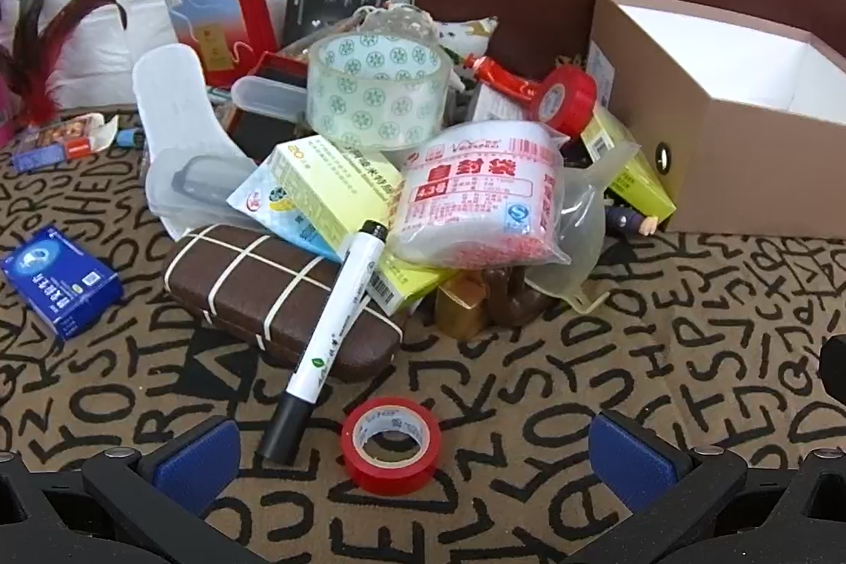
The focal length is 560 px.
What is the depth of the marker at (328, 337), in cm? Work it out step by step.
True size ≈ 13.1 cm
Endpoints: (273, 462), (380, 223)
Size in pixels = √((380 − 273)² + (462 − 223)²) = 262 px
Depth = focal length × true size / size in pixels = 560 × 13.1 / 262 = 28.0 cm
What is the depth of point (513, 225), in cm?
26.7
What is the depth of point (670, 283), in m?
0.36
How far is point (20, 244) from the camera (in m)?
0.38
